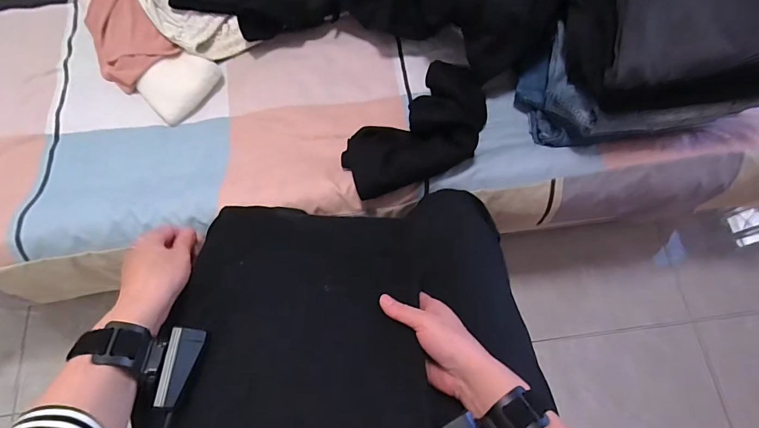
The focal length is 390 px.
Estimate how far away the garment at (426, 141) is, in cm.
64.6
